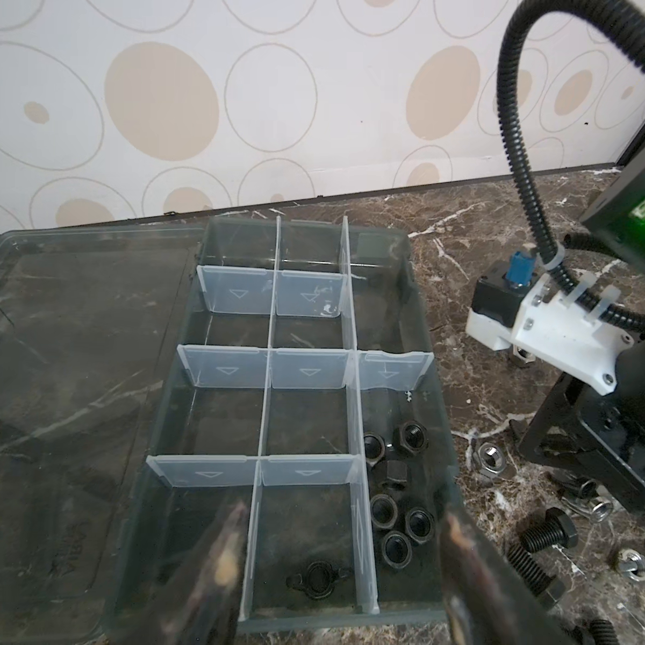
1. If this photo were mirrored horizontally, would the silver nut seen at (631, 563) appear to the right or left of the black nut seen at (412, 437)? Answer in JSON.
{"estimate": "left"}
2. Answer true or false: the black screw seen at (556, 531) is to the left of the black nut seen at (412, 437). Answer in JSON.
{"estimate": "false"}
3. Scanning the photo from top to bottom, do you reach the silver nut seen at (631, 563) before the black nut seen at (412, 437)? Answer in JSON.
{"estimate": "no"}
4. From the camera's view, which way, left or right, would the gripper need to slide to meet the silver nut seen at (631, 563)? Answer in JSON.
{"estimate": "right"}
